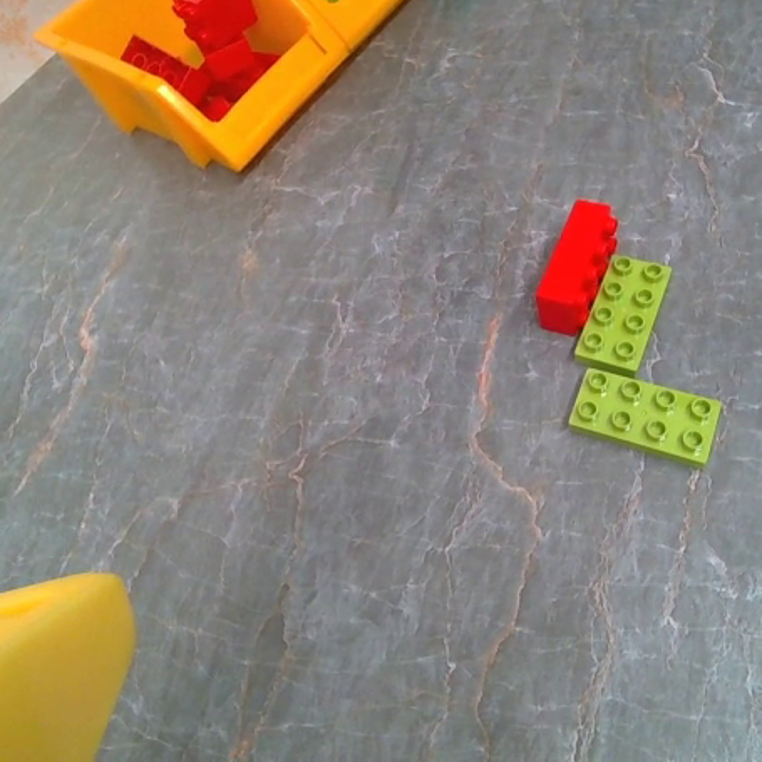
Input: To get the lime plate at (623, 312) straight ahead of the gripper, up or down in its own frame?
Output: Down.
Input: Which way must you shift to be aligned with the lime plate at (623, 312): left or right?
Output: Right.
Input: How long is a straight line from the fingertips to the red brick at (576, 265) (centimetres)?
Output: 26 centimetres.
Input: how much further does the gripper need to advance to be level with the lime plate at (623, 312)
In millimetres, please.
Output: 243 millimetres.
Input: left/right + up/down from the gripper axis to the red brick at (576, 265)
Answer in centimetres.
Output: Right 6 centimetres, down 3 centimetres.
